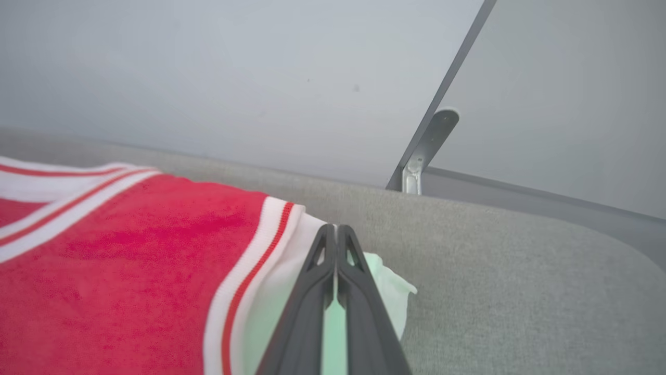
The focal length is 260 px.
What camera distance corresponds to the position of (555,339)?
7.36 inches

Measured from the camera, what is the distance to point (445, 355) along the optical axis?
0.172m

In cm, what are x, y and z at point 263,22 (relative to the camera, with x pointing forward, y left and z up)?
(26.5, 7.1, 17.0)

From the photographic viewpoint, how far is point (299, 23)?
26.2 centimetres

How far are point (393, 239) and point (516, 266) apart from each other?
10.7cm

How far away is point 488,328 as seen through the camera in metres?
0.185

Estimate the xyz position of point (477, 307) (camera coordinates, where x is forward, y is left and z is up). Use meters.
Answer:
(0.193, -0.109, -0.090)

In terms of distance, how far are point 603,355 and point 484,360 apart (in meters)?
0.103

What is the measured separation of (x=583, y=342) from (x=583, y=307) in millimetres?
29

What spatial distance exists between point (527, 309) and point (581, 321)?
48mm

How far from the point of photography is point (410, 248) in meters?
0.212

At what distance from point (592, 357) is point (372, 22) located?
1.104 ft

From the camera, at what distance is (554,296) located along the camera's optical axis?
206 mm

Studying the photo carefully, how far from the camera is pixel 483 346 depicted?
0.585 feet

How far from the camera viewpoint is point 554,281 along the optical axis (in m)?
0.213

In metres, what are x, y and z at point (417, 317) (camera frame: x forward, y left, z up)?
(0.184, -0.061, -0.093)

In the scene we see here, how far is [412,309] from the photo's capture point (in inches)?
7.35
